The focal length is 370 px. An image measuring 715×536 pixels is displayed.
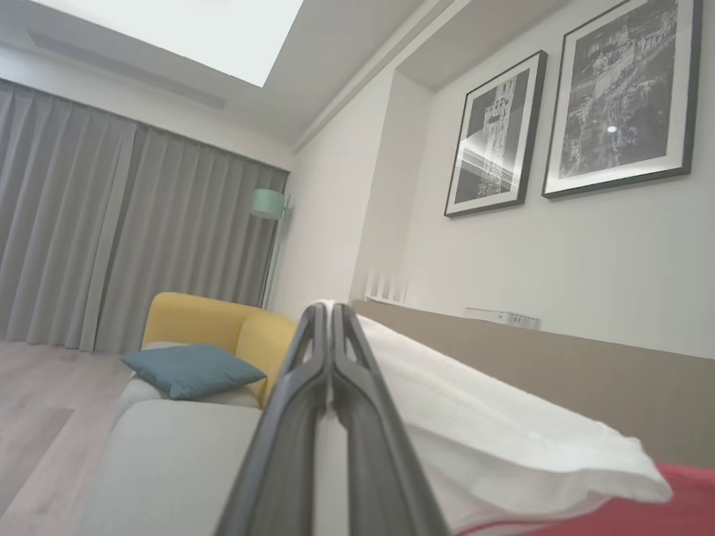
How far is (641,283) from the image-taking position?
1007 millimetres

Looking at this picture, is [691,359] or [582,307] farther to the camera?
[582,307]

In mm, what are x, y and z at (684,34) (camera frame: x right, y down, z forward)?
(896, -642, 1038)

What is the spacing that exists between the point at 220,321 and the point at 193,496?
1.968 metres

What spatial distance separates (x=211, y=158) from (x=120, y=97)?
2.965 feet

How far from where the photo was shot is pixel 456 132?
6.214ft

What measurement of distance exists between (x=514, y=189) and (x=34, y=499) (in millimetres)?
2007

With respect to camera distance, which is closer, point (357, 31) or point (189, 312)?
point (357, 31)

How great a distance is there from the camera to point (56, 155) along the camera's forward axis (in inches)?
112.88

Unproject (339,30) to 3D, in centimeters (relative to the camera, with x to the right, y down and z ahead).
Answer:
(-10.8, -139.7, 216.6)

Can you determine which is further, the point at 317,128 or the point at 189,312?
the point at 317,128

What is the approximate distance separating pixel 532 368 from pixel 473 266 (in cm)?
68.8

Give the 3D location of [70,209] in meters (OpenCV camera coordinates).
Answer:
(-2.460, -0.509, 2.903)

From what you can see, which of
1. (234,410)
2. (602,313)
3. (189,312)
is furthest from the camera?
(189,312)

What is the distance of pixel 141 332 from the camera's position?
10.273 feet

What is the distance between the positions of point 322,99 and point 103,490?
9.335ft

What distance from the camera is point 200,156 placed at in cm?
343.6

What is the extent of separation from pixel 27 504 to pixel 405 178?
212.0 centimetres

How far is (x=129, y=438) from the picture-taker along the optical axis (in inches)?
37.32

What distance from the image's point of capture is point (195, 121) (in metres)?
3.334

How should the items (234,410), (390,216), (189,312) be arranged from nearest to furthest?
(234,410)
(390,216)
(189,312)

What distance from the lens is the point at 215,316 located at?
8.478 feet

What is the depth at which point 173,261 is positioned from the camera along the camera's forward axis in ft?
10.821
